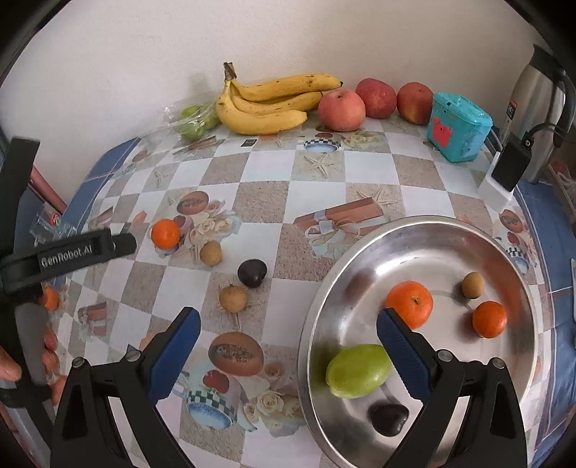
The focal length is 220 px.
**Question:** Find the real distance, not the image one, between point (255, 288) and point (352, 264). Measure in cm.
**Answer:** 9.3 centimeters.

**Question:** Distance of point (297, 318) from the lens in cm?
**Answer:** 18.4 centimeters.

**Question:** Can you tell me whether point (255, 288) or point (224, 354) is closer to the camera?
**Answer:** Point (224, 354).

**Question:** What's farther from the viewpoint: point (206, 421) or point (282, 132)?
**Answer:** Point (282, 132).

